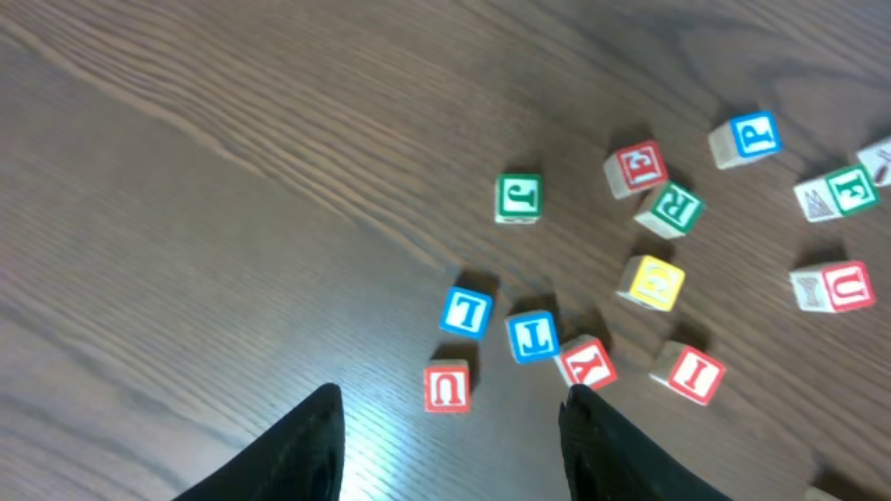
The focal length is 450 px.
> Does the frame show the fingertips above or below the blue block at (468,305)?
Below.
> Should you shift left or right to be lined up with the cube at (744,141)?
Right.
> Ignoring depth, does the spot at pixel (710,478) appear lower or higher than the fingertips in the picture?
Lower.
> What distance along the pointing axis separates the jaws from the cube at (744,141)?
Approx. 24.7 cm.
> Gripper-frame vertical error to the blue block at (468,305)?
Down: 9.8 cm.
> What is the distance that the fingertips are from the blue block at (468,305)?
Approx. 21.6 cm.
